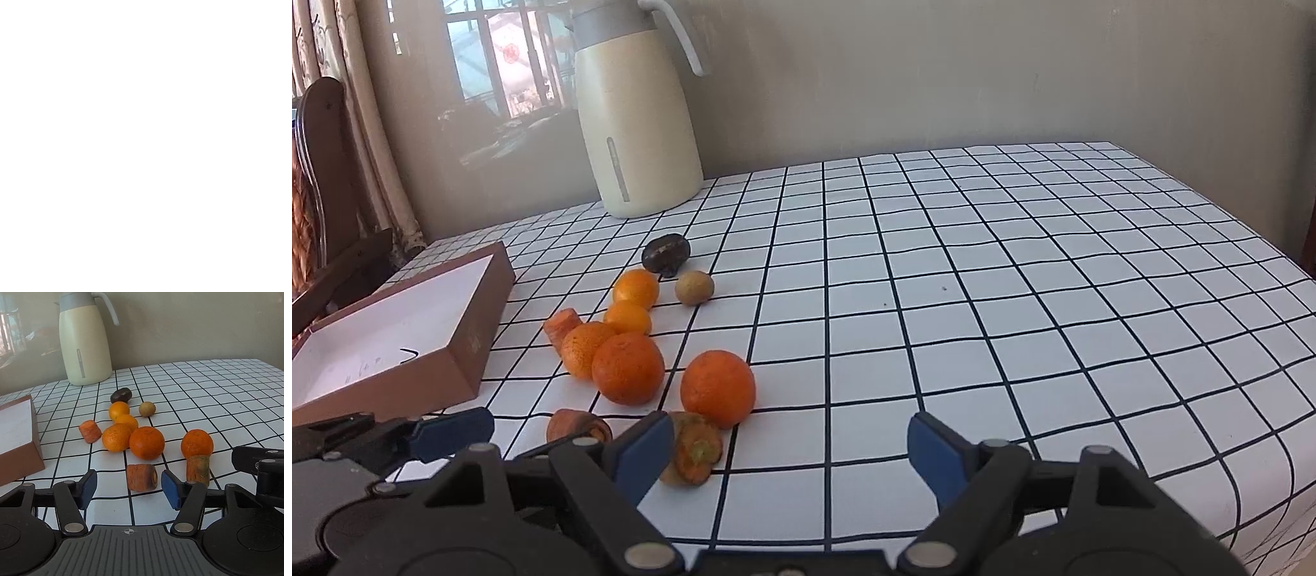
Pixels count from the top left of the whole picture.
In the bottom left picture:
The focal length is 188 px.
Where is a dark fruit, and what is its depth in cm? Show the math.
Position in the image: (121, 394)
Opposite edges: (111, 395), (132, 395)
Apparent span = 132 - 111 = 21 px
Real span ~ 3.9 cm
Depth = focal length * real span / apparent span = 188 * 3.9 / 21 = 34.9 cm
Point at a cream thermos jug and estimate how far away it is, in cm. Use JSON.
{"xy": [85, 340], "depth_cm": 42.0}
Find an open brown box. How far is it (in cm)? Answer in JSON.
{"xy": [35, 445], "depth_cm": 21.5}
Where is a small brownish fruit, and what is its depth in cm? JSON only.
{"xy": [146, 409], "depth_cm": 29.7}
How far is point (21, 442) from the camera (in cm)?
28.5
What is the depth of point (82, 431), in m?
0.26
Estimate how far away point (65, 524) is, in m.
0.06
